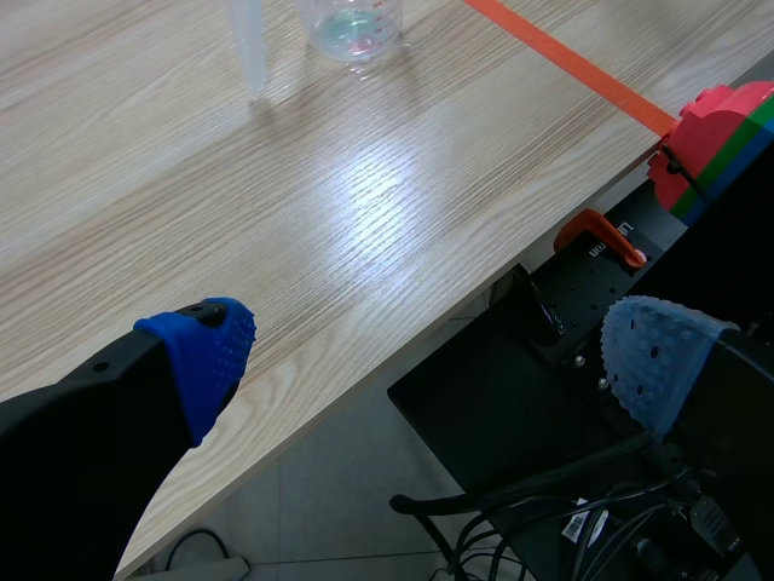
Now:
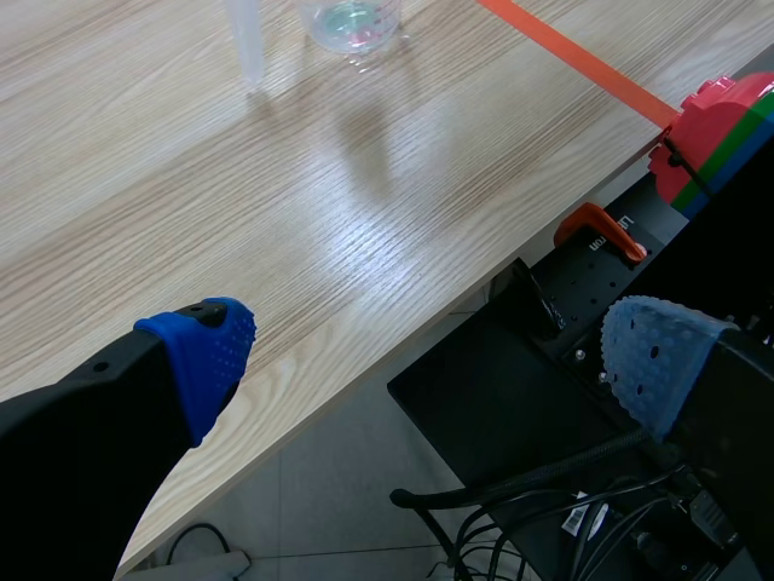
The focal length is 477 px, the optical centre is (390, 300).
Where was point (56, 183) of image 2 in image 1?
[59, 189]
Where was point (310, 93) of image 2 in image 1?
[311, 101]
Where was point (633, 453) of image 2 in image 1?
[633, 459]
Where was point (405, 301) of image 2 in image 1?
[405, 307]
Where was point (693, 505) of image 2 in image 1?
[693, 512]
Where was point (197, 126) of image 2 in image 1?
[199, 133]
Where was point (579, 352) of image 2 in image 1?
[579, 358]
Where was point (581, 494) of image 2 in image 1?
[581, 500]
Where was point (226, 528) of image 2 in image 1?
[226, 534]
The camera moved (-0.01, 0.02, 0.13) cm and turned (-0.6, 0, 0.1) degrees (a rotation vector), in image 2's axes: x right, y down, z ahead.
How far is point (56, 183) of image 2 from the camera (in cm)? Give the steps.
Same point in image 1: (59, 189)
Lens distortion: small
Without the rotation = (59, 189) rotated by (0.6, 0, -0.1) degrees = (58, 184)
Shift in x = 58 − 56 = 2 px, too small to triangulate
Depth by eye ≈ 32.2 cm
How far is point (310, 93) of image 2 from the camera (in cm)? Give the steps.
Same point in image 1: (311, 101)
Lens distortion: small
Without the rotation = (311, 101) rotated by (0.6, 0, -0.1) degrees = (310, 95)
Shift in y = 95 − 93 = 2 px, too small to triangulate
Depth by eye ≈ 34.3 cm
